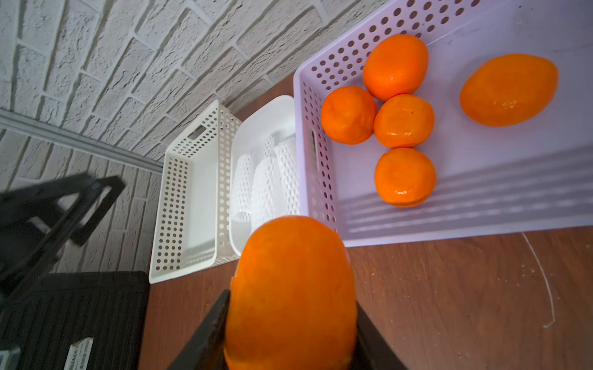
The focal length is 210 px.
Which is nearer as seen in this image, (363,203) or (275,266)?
(275,266)

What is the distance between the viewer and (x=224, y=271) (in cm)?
43.1

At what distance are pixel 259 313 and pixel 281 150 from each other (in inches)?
10.11

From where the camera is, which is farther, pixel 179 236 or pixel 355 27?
pixel 179 236

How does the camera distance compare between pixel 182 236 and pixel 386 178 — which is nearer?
pixel 386 178

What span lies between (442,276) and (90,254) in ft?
2.834

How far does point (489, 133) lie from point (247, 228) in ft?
1.126

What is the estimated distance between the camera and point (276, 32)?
412 millimetres

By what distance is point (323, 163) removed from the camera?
1.007ft

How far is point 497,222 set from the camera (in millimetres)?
200

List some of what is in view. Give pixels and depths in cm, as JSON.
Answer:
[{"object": "netless orange", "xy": [291, 272], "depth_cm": 6.6}]

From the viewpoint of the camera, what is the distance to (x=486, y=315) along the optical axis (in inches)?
7.49

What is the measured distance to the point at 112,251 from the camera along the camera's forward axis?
0.667 metres

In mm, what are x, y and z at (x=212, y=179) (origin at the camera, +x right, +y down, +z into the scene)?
(-191, -5, 541)

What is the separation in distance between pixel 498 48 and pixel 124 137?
895mm

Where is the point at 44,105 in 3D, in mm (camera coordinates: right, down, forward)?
(-647, -189, 553)

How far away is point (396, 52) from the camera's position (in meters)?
0.252

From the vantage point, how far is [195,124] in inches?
20.61
